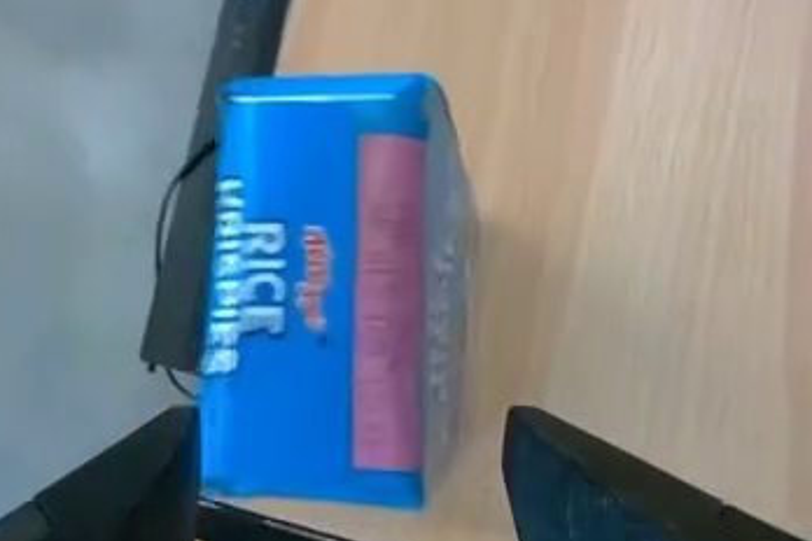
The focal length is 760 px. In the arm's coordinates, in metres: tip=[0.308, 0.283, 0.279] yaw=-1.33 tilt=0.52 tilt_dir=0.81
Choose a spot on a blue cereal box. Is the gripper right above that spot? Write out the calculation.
Blue cereal box: pixel (344, 192)
Going straight down, the gripper lands at: (378, 437)
Error right in the picture ≈ -0.004 m
Error up in the picture ≈ 0.039 m
Picture right, in the arm's axes = (cos(yaw), sin(yaw)) = (cos(-1.33), sin(-1.33)) = (0.238, -0.971)
Picture up, in the arm's axes = (-sin(yaw), cos(yaw)) = (0.971, 0.238)
Move = error right · picture right + error up · picture up = -0.004 · (0.238, -0.971) + 0.039 · (0.971, 0.238) = (0.037, 0.013) m
Goal = tip + move = (0.308, 0.283) + (0.037, 0.013) = (0.345, 0.296) m
Length of the move = √(0.037² + 0.013²) = 0.039 m
Lined up (within 0.02 m)? 0.039 ≥ 0.02, so no
